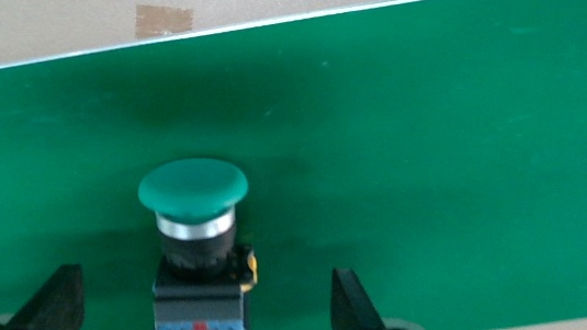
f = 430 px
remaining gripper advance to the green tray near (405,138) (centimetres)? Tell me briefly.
0.6cm along the approach axis.
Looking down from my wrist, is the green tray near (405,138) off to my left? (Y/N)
N.
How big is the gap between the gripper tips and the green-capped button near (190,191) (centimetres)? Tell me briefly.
Looks like 3.8cm.
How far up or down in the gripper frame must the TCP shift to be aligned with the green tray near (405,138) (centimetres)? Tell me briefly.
Should be 5.4cm up.
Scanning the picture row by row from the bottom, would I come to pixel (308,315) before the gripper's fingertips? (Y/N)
Y.
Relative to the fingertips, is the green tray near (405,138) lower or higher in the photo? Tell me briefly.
In the photo, the green tray near (405,138) appears higher than the fingertips.
